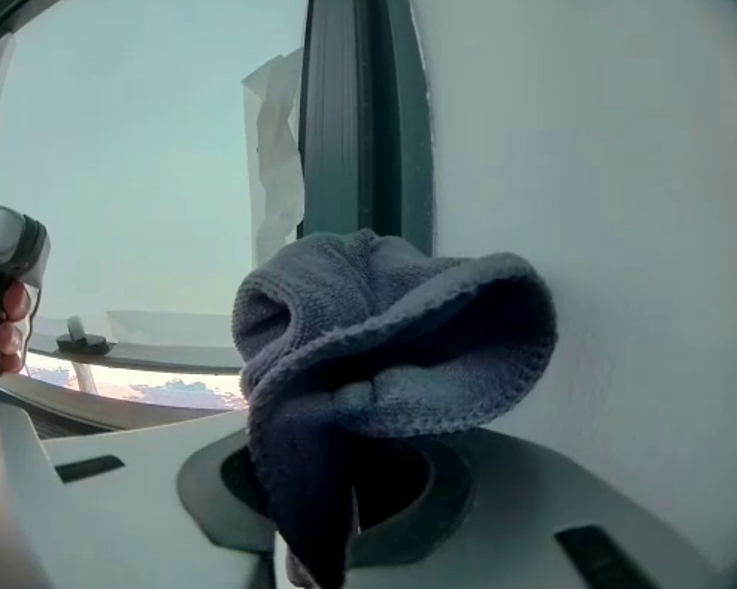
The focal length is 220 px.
whether the spot at (x=376, y=203) is farther from the viewer than the spot at (x=233, y=143)
Write 1 for yes and 0 for no. 0
Of the two, the spot at (x=452, y=126) and the spot at (x=258, y=210), which one is farther back? spot at (x=258, y=210)
Report the depth value at the spot at (x=408, y=133). Report lengths in cm. Just the number. 10.3
Report the depth value at the spot at (x=233, y=355). Report lengths in cm. Just the number. 29.3
Range to the spot at (x=163, y=170), in cm? Just the number. 20.6
I need the actual distance from the spot at (x=163, y=170) to the spot at (x=452, y=126), not the on-screen one. Report lengths in cm. Just the number. 34.7
